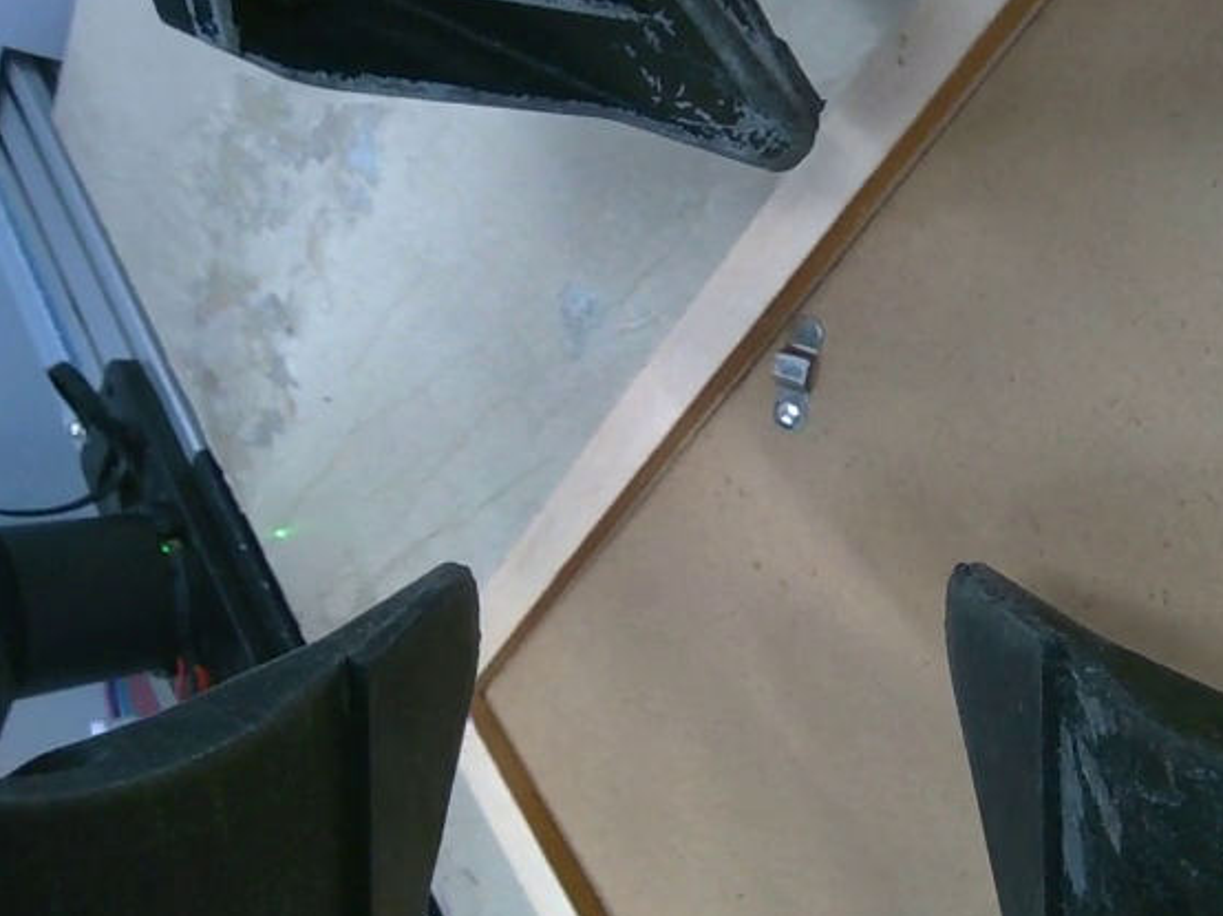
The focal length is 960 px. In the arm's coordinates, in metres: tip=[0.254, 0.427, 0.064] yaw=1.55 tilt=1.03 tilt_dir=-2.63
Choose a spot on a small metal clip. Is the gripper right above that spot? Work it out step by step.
Small metal clip: pixel (798, 354)
Going straight down, the gripper lands at: (855, 556)
Offset right in the image: about -0.011 m
Offset up in the image: about 0.038 m
Image right, in the arm's axes = (cos(yaw), sin(yaw)) = (cos(1.55), sin(1.55)) = (0.021, 1.000)
Image up, in the arm's axes = (-sin(yaw), cos(yaw)) = (-1.000, 0.021)
Move = offset right * image right + offset up * image up = -0.011 * (0.021, 1.000) + 0.038 * (-1.000, 0.021) = (-0.038, -0.010) m
Goal = tip + move = (0.254, 0.427) + (-0.038, -0.010) = (0.216, 0.417) m
Distance to move = sqrt((-0.038)^2 + (-0.010)^2) = 0.039 m
Lined up (within 0.02 m)? 0.039 >= 0.02, so no
